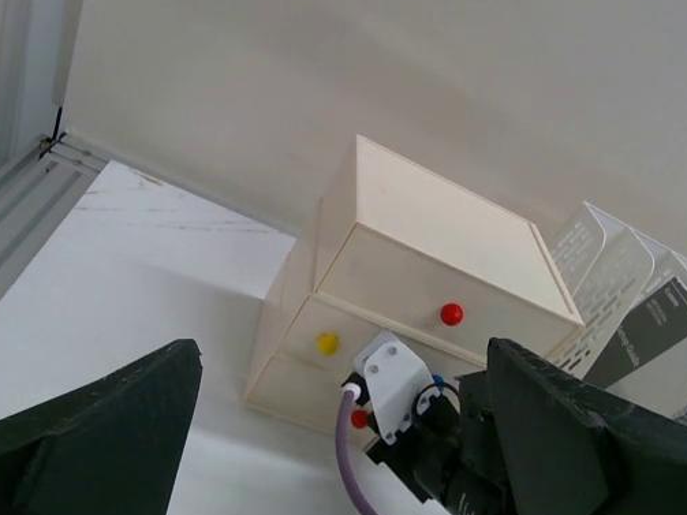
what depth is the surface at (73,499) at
It's about 8.5 centimetres away.
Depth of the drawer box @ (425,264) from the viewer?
The camera is 42.0 centimetres from the drawer box @ (425,264).
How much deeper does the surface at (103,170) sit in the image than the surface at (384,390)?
Just about 31.3 centimetres.
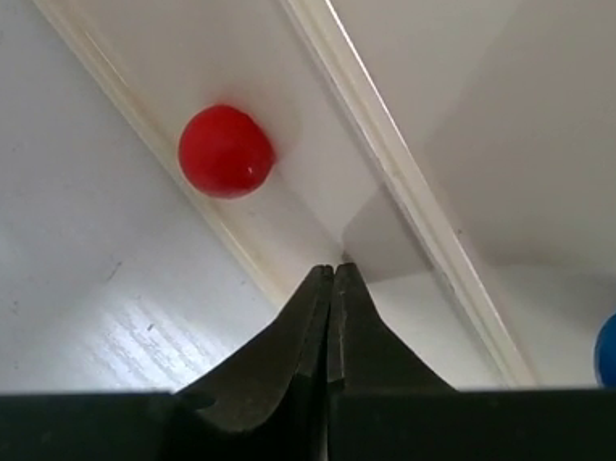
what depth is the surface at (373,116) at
It's about 9.8 centimetres away.
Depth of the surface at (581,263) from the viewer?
The camera is 9.2 centimetres from the surface at (581,263).
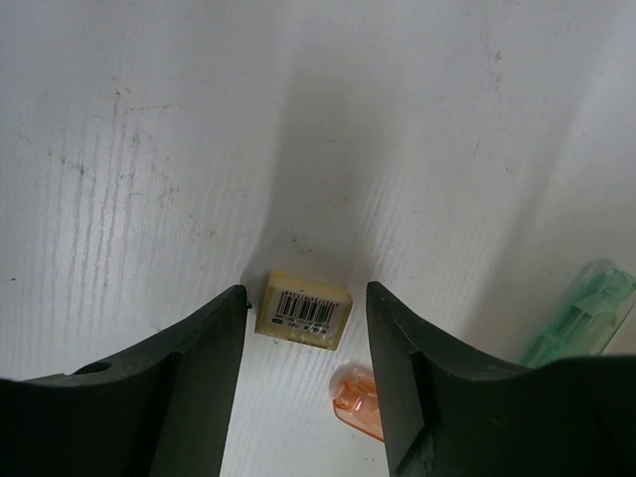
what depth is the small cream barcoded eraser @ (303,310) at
It's about 14.7 centimetres away.
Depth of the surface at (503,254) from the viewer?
The camera is 15.7 centimetres from the surface at (503,254).
